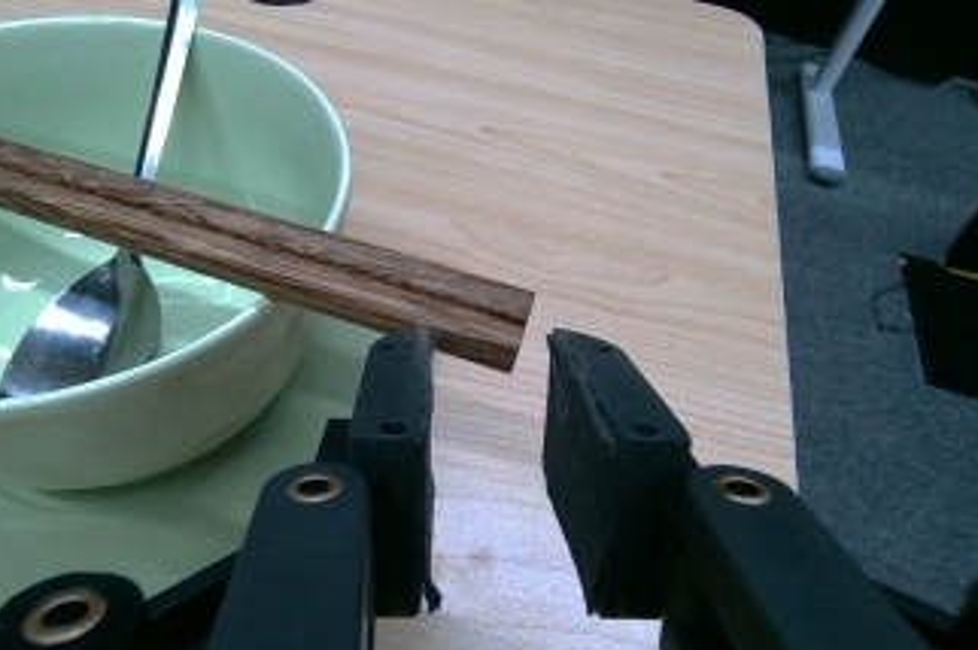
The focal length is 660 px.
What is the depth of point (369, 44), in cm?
31.0
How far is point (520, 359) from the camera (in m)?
0.199
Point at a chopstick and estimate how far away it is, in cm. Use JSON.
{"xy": [341, 277], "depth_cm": 10.2}
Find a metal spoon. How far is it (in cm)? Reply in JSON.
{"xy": [89, 338], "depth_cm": 15.3}
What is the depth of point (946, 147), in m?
1.535
